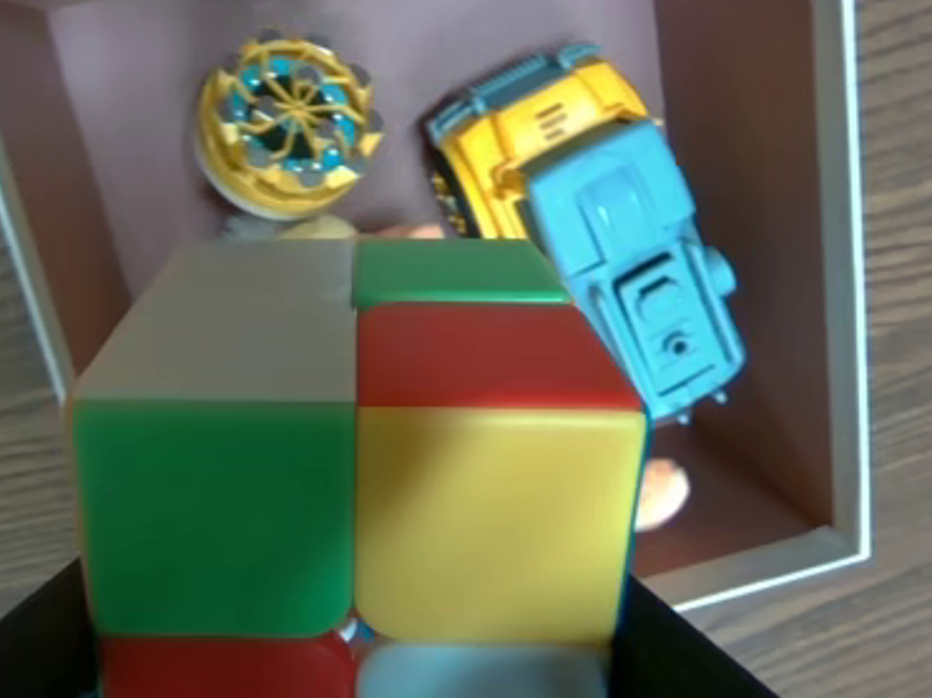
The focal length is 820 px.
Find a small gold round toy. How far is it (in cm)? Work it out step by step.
Location: (290, 121)
Opposite edges: (214, 189), (353, 67)
Span in the image = √((353 − 214)² + (189 − 67)²) = 185 px
Physical span ≈ 5.2 cm
Depth = focal length × physical span ÷ span in the image = 820 × 5.2 ÷ 185 = 23.0 cm
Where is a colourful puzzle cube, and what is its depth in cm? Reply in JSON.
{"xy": [355, 498], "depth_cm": 6.7}
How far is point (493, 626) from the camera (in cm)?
7.2
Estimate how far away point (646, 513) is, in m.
0.227
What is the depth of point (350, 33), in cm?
25.3
